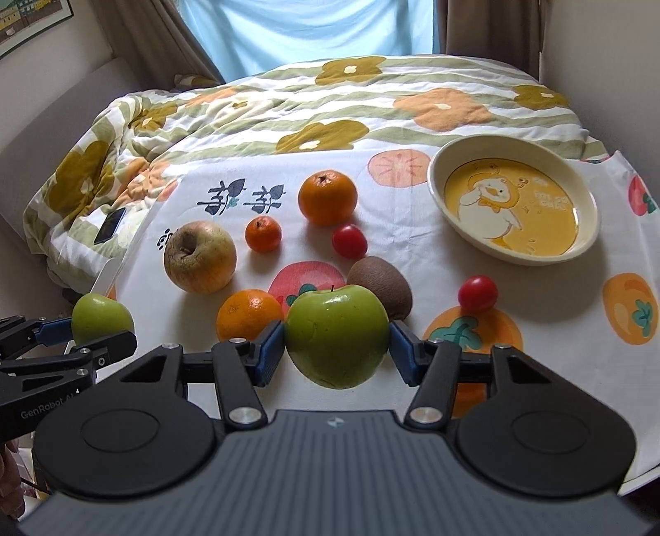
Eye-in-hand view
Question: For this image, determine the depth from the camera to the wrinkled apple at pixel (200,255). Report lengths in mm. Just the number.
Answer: 256

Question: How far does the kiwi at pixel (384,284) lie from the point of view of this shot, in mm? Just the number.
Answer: 233

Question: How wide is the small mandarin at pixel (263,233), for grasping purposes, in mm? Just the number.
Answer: 39

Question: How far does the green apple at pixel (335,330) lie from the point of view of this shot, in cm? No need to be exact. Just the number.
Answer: 12

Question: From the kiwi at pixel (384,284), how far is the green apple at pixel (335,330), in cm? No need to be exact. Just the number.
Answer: 12

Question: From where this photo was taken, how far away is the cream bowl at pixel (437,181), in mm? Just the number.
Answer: 307

